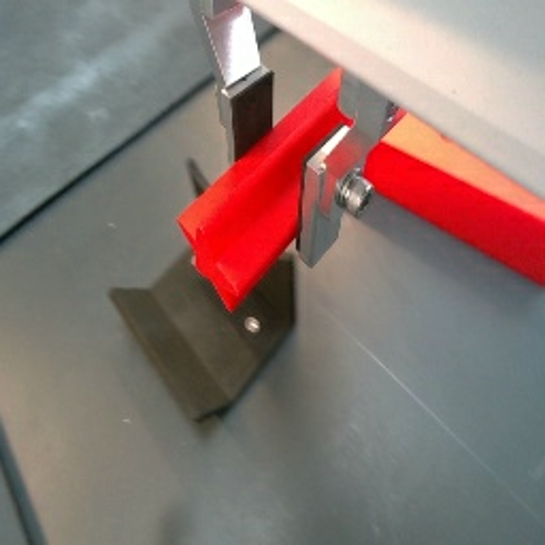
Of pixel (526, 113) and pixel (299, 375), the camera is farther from pixel (299, 375).
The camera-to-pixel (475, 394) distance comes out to 0.25 m.
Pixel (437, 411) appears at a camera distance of 0.25 m.
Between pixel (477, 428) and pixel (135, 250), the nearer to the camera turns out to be pixel (477, 428).
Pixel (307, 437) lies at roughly 0.25 m from the camera.
